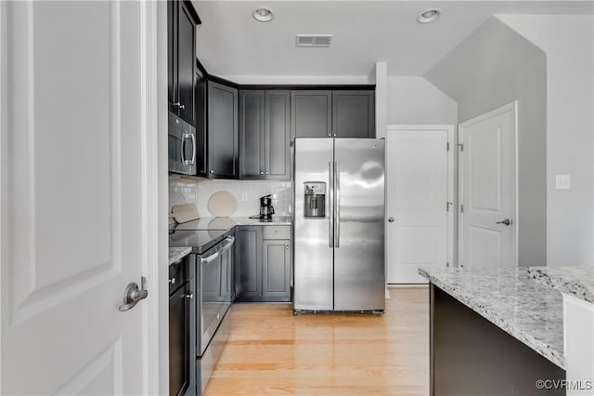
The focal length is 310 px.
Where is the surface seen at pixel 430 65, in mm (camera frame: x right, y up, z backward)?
(1524, 1513, -3527)

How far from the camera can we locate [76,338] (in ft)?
2.24

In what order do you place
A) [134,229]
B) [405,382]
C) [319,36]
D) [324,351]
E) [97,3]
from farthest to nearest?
1. [319,36]
2. [324,351]
3. [405,382]
4. [134,229]
5. [97,3]

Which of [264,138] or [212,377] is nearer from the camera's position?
[212,377]

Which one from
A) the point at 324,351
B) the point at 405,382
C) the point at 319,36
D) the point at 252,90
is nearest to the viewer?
the point at 405,382

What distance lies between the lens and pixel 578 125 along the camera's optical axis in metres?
2.39

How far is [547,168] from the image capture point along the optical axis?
2434 mm

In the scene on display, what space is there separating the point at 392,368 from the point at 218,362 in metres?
1.20

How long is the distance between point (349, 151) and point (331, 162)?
7.8 inches

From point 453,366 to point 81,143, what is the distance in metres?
1.36

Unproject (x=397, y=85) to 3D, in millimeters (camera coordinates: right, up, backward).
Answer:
(1271, 1423, -3891)

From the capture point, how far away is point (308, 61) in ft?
11.2

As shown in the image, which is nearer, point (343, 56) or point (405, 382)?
point (405, 382)

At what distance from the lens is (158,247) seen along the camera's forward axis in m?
1.08

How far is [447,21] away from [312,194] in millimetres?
1897

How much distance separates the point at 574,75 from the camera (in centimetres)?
239

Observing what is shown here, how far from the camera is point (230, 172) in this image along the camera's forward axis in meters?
3.53

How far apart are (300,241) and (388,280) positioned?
160cm

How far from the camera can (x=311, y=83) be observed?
12.5 ft

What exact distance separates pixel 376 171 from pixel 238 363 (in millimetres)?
2018

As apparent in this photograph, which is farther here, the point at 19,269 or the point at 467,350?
the point at 467,350

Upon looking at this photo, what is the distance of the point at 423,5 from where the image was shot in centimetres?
239

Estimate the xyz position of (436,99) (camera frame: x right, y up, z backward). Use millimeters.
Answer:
(1761, 1246, -3887)
